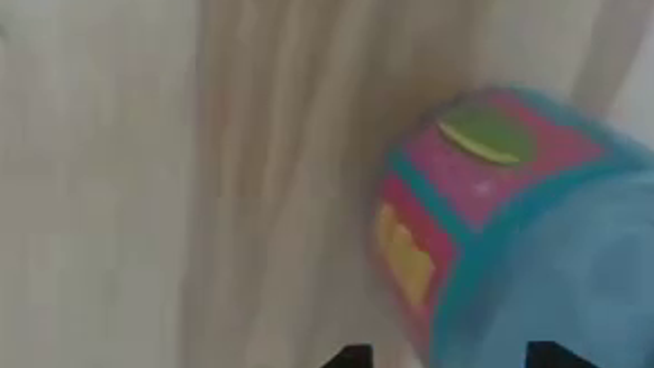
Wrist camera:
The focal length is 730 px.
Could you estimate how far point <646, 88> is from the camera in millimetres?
173 millimetres
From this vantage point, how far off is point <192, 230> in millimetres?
161 millimetres
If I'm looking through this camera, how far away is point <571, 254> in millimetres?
122 millimetres
